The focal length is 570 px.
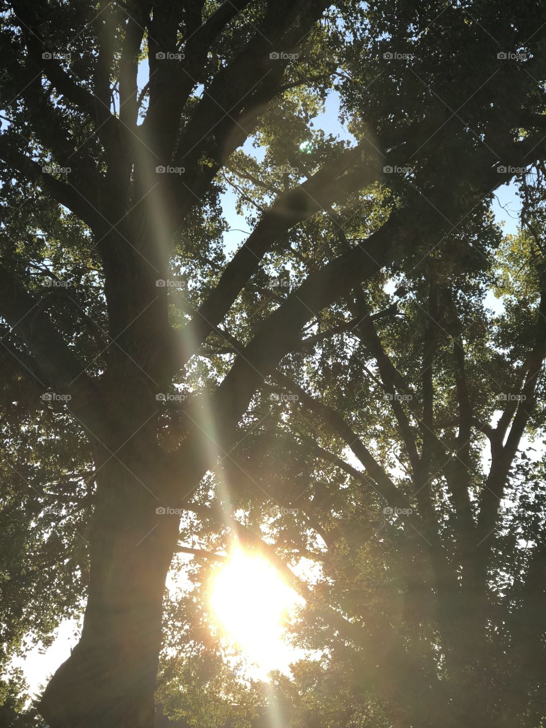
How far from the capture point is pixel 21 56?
8883mm

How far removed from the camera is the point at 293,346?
26.7 feet

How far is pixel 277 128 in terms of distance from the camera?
12.9 metres

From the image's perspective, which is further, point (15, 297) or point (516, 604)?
point (516, 604)

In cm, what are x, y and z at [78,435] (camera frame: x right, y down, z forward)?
(-445, 165, 1312)

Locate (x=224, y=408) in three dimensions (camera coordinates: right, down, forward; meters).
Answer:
(-0.66, 0.60, 7.73)

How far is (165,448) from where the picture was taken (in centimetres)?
1277

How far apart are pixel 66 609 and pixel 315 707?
7.72 metres

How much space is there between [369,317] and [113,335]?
7.73 m

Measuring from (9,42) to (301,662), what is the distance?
15120 mm

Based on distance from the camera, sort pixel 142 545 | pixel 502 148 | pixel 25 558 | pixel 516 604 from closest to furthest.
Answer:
pixel 142 545
pixel 502 148
pixel 516 604
pixel 25 558

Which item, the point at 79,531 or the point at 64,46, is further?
the point at 79,531

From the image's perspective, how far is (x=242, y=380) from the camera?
7.88m

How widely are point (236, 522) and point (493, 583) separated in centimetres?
651

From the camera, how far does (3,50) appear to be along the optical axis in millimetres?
8227

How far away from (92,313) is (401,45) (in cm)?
841

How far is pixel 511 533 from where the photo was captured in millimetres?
12781

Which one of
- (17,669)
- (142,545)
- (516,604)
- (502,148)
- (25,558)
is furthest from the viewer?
(17,669)

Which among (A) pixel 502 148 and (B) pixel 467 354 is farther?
(B) pixel 467 354

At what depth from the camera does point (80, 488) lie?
13969mm

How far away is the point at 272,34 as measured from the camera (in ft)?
27.1

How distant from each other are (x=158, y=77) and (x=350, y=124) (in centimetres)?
382

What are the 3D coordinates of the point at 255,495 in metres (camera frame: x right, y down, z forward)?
(-0.45, 3.40, 14.84)
